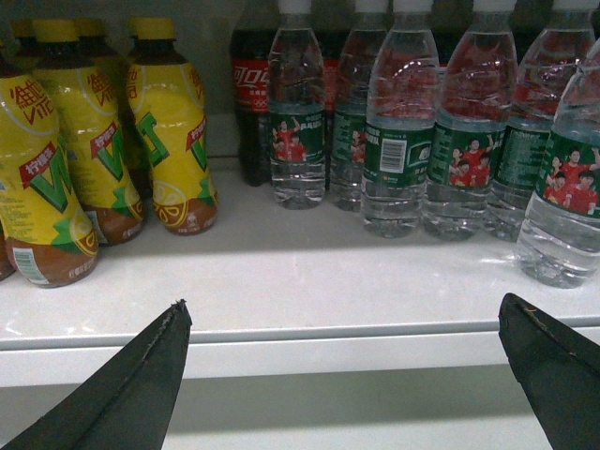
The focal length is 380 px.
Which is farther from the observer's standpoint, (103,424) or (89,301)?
(89,301)

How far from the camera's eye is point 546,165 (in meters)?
0.298

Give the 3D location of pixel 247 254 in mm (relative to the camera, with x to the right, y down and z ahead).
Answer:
(-60, 20, 371)

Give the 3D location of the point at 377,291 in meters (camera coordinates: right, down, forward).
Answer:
(0.058, 0.049, 0.323)

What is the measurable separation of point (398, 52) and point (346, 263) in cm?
19.0

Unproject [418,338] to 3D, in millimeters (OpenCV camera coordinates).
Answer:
(82, 79, 284)

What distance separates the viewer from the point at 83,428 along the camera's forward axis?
0.060 m

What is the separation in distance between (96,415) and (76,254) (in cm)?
30.4

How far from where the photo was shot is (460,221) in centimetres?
37.6

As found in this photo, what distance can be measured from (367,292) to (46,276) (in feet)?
0.875

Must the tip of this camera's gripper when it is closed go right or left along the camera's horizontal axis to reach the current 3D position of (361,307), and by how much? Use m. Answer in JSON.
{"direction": "right", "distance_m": 0.034}

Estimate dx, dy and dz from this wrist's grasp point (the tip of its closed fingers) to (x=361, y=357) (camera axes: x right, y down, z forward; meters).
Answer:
(0.031, 0.071, 0.186)

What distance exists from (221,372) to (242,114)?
0.993 ft

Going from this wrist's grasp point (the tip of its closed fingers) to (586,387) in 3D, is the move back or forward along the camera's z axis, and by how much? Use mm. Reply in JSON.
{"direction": "back", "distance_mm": 26}

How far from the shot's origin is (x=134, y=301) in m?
0.311

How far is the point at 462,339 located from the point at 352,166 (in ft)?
0.699

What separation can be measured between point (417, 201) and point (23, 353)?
351 mm

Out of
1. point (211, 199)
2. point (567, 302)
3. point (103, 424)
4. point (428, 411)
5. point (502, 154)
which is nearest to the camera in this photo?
point (103, 424)

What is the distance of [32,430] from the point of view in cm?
6.1

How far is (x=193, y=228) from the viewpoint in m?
0.390

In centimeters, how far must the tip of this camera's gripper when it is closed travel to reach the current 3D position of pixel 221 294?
23.5

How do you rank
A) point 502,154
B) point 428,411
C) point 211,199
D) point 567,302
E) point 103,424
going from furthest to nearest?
point 428,411, point 211,199, point 502,154, point 567,302, point 103,424

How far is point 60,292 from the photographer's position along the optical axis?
1.047 ft

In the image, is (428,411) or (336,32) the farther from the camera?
(428,411)

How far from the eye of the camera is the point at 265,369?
0.282 meters

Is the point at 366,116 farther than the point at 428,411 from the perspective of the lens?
No

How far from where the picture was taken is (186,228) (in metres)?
0.387
